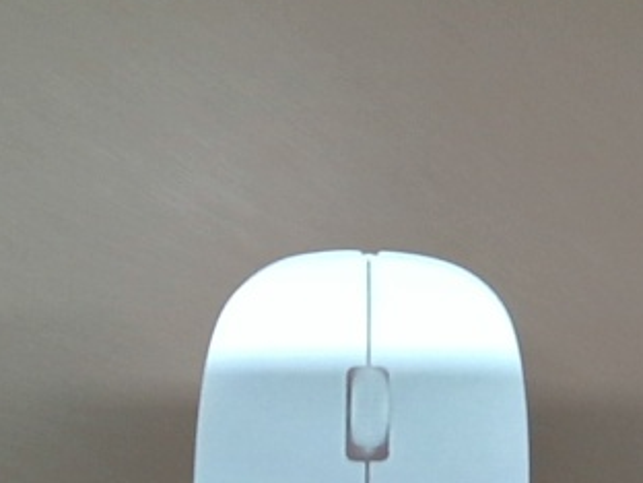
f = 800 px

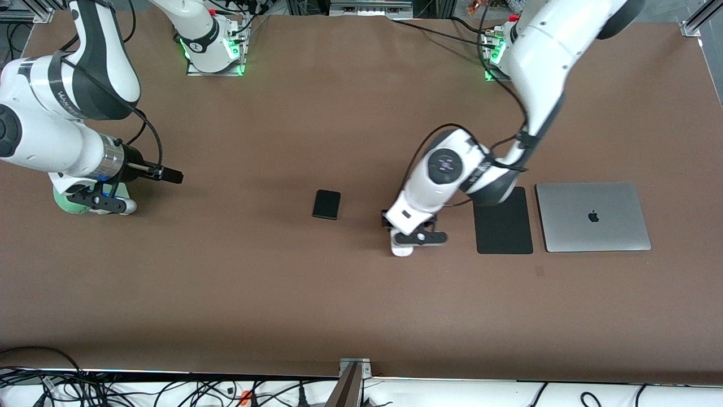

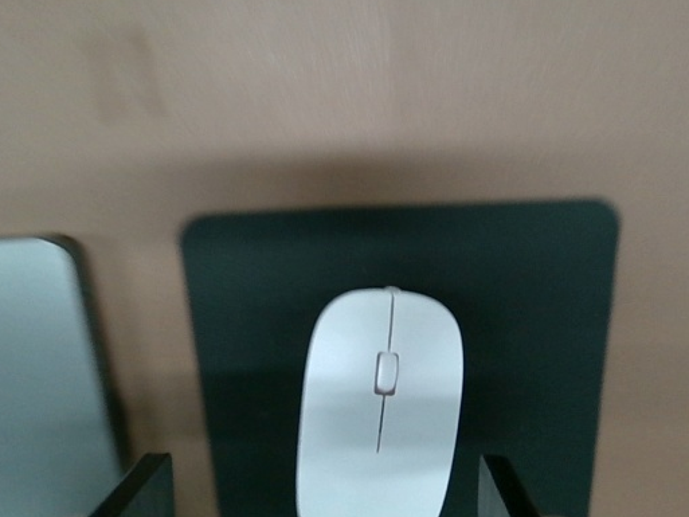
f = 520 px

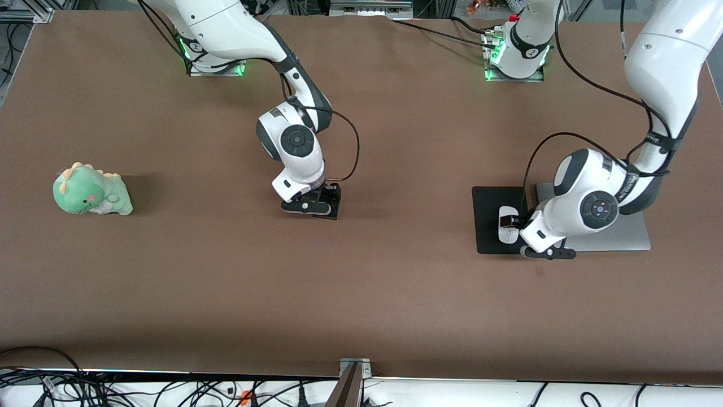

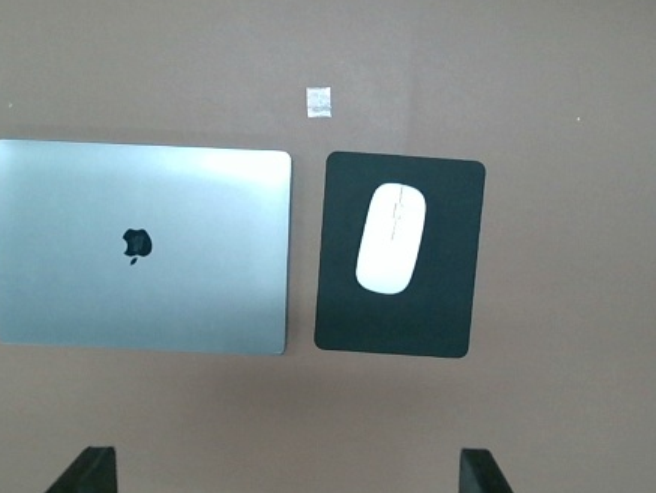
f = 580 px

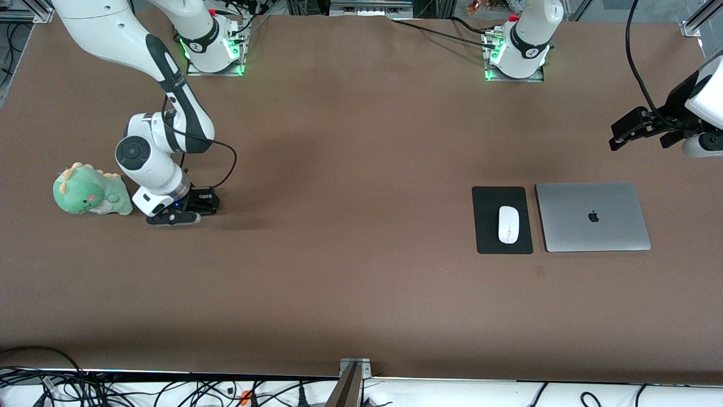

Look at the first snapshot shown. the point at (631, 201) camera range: 24.3 centimeters
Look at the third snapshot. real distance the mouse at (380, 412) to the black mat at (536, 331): 7.0 centimeters
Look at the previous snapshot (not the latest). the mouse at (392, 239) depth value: 60.6 centimeters
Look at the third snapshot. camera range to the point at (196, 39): 17.8 centimeters
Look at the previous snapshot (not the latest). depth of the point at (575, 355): 62.1 centimeters
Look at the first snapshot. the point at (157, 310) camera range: 23.6 centimeters
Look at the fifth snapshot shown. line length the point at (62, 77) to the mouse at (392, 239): 37.6 centimeters
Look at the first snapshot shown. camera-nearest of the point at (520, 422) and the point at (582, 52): the point at (520, 422)
